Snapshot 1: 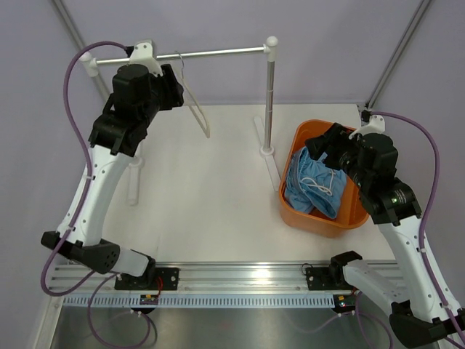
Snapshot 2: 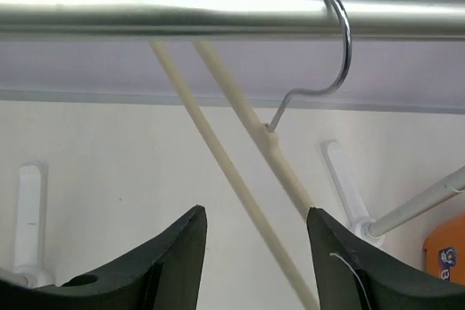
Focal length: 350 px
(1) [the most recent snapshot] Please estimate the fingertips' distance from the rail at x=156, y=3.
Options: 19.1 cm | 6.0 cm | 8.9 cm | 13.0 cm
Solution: 8.9 cm
